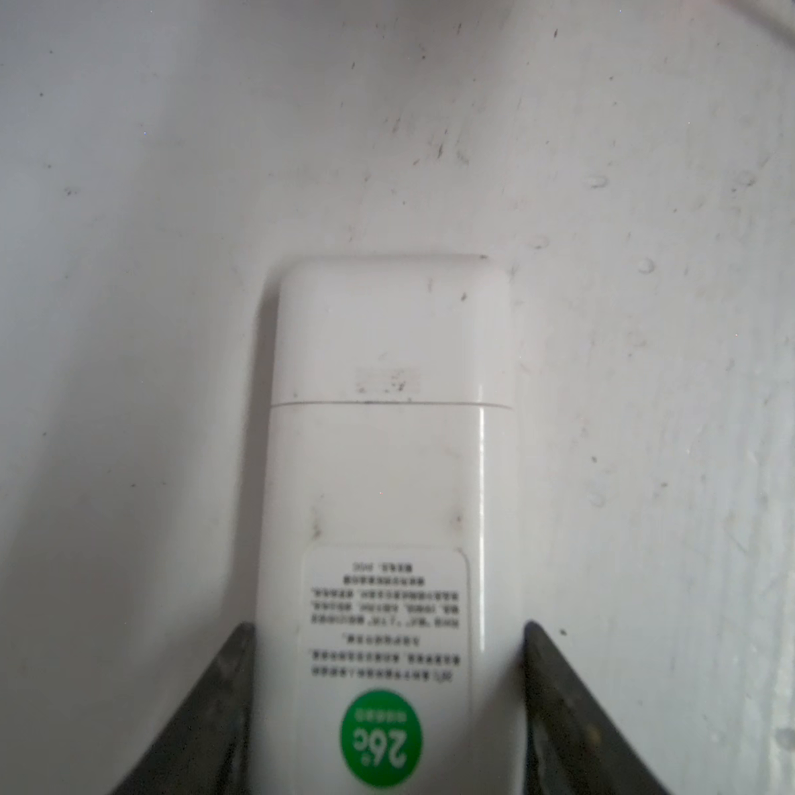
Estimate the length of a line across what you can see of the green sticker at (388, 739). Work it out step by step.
Actual size ~ 1.5 cm
Edge pixels: (340, 739), (422, 739)
Apparent size = 422 - 340 = 82 px
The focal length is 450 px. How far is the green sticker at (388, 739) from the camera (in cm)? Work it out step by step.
Depth = focal length * actual size / apparent size = 450 * 1.5 / 82 = 8.2 cm
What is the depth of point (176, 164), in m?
0.14
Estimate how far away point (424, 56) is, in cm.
13.0
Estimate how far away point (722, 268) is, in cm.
10.6
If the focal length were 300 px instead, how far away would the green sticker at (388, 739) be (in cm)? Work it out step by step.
Depth = focal length * actual size / apparent size = 300 * 1.5 / 82 = 5.5 cm
